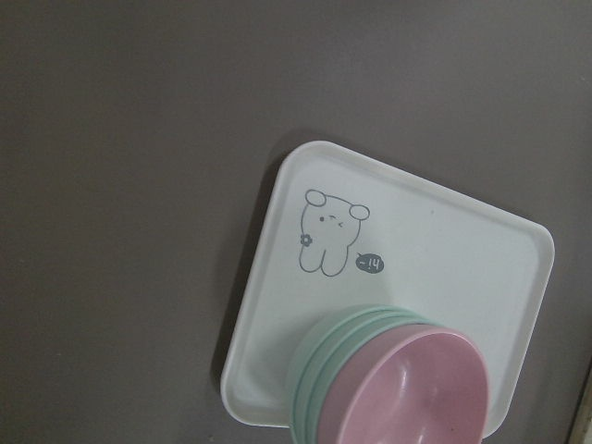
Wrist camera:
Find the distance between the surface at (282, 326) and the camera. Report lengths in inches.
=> 13.3
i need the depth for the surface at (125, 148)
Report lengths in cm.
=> 27.9
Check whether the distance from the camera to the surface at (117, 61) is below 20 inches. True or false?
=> True.
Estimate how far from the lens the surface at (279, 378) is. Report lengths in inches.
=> 13.5
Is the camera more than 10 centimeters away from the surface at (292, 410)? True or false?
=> True.
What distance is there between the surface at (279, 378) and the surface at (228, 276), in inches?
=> 3.8
